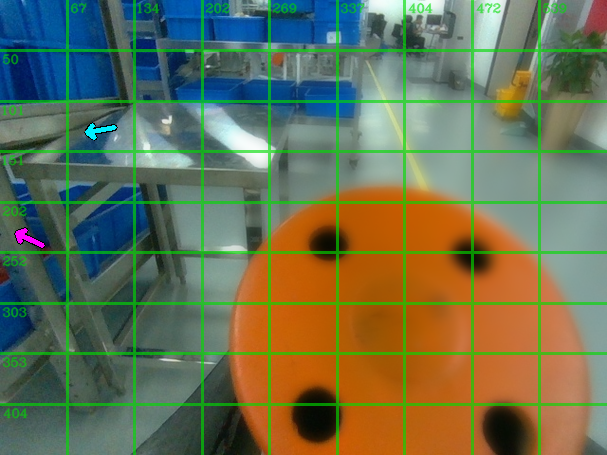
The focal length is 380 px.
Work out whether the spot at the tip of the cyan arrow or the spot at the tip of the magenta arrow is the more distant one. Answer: The spot at the tip of the cyan arrow
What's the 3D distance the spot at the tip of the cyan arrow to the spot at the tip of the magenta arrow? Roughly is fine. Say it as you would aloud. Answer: Three hundred sixteen millimetres
